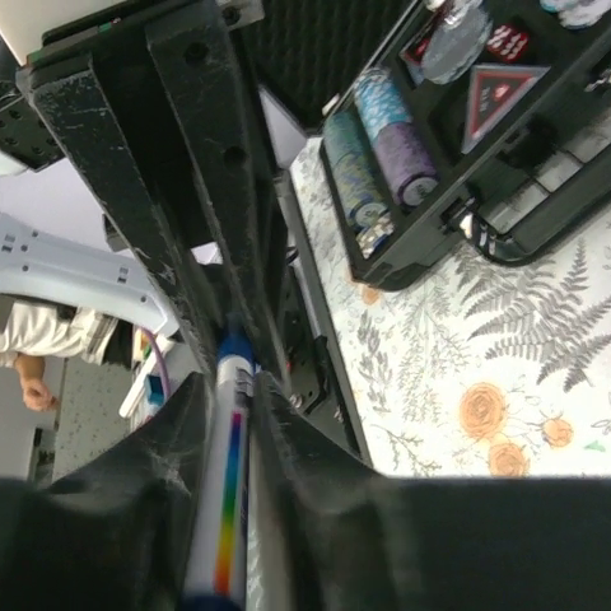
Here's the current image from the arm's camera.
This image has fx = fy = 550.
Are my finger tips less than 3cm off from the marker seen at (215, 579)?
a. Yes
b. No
b
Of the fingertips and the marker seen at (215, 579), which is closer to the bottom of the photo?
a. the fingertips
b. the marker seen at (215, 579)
b
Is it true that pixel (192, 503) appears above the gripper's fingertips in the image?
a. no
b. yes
a
